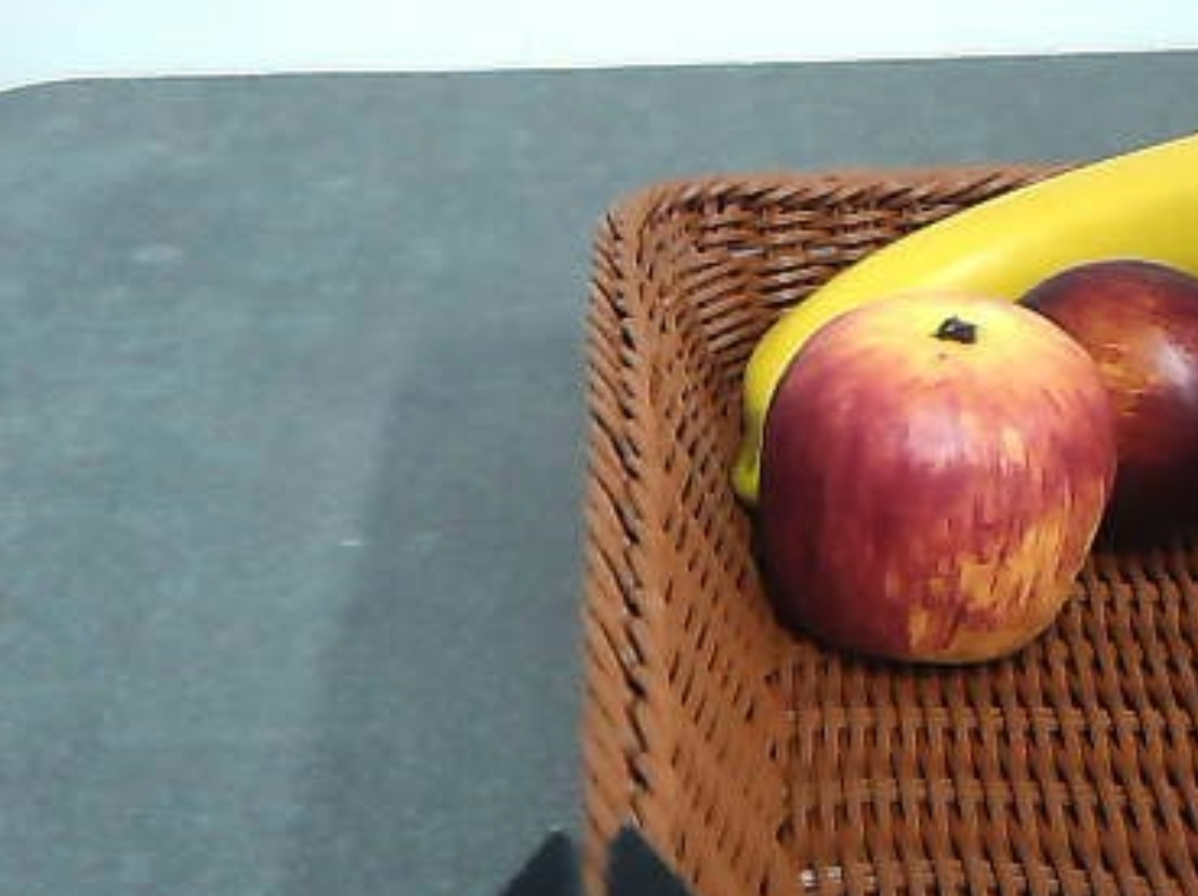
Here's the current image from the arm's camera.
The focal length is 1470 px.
Sliding a ruler held flat across the picture from its top edge downward, which of the apple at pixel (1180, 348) or the fruit at pixel (936, 495) does the ruler reach first?
the apple

In the camera image, which one lacks the other on its right side: the apple or the fruit at pixel (936, 495)?
the apple

If the arm picks up objects in order from the right of the image to the left, which does it grab first, the fruit at pixel (936, 495) or the apple?
the apple

Does a band rising from the image's bottom edge touch the fruit at pixel (936, 495) before it touches the apple?
yes

